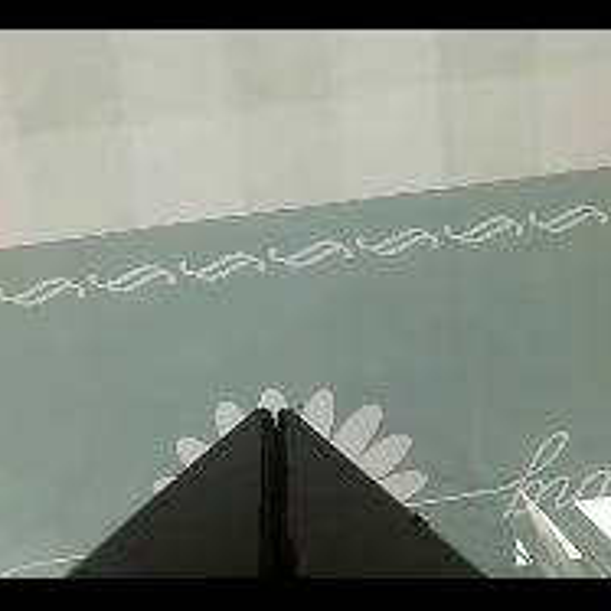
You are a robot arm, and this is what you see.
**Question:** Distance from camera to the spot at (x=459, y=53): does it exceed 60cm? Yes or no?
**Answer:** No

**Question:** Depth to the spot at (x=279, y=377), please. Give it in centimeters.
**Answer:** Around 31.7cm

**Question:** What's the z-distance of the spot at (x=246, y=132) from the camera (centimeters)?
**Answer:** Around 29.3cm

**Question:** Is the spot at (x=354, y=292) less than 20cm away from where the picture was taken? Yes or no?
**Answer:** No

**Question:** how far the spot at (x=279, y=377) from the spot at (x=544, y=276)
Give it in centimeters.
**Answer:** Around 11.5cm

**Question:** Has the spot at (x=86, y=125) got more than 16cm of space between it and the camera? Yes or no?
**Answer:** Yes

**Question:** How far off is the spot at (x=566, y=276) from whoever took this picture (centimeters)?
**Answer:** Around 32.4cm

